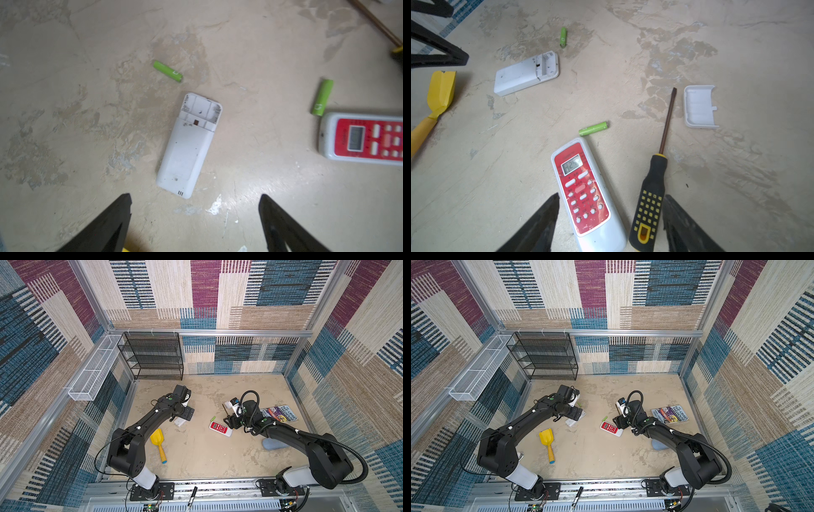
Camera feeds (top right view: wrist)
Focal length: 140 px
The remote at (585, 189) lies ahead of the gripper tips, along the gripper axis, by 6.0 cm.
The along-axis distance from the fingertips to the battery at (594, 129) works out to 12.0 cm.
For the fingers to line up with the remote at (585, 189), the hand should shift 2.9 cm to the left.
I need to move sideways to line up with the battery at (594, 129), and the move is 2.2 cm to the left.
